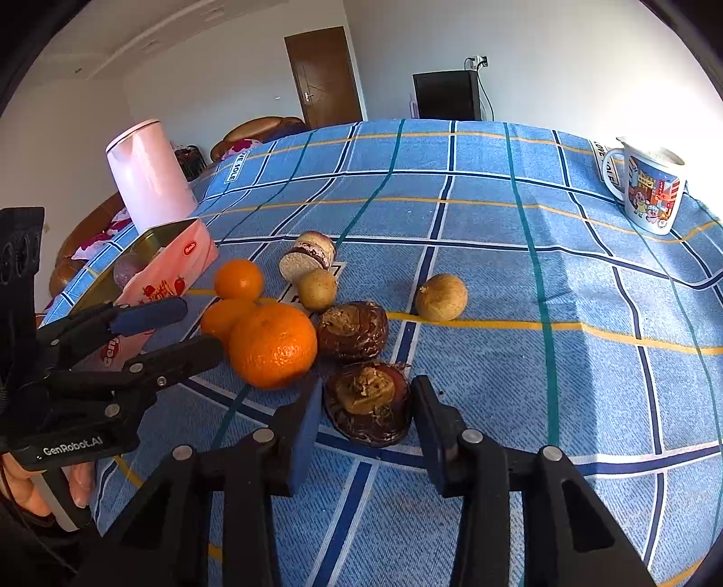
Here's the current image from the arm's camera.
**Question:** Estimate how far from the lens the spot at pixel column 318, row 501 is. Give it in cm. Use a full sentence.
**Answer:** The camera sees the spot at pixel column 318, row 501 at a depth of 9.6 cm.

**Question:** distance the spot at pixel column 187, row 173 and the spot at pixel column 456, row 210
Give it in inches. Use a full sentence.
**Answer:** distance from the spot at pixel column 187, row 173 to the spot at pixel column 456, row 210 is roughly 161.9 in

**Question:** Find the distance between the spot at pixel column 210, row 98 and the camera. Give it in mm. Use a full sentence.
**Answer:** The spot at pixel column 210, row 98 sits 2658 mm from the camera.

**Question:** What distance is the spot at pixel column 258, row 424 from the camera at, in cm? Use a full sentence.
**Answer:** The spot at pixel column 258, row 424 sits 12.5 cm from the camera.

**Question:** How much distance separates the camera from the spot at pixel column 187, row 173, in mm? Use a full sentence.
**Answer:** From the viewpoint of this photo, the spot at pixel column 187, row 173 is 2916 mm away.

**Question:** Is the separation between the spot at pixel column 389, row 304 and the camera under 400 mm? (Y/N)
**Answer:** Y

